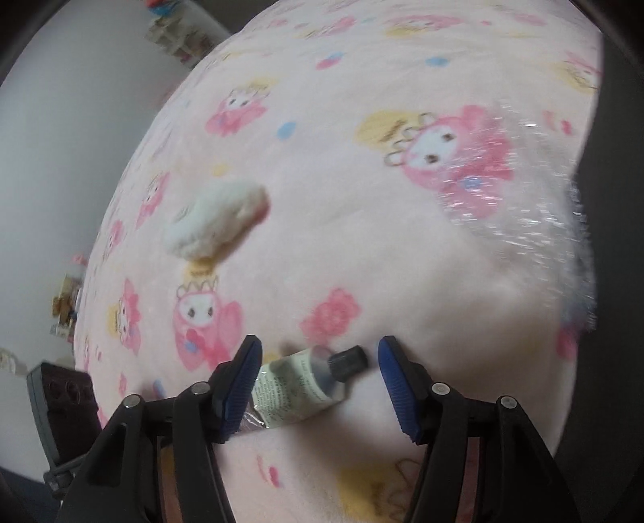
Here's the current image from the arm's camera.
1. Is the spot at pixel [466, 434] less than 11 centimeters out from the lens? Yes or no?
Yes.
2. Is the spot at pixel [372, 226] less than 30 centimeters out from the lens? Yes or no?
Yes.
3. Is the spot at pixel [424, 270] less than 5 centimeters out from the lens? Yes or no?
No.
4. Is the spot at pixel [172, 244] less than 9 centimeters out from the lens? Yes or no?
No.
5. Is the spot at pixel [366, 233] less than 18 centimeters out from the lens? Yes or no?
Yes.
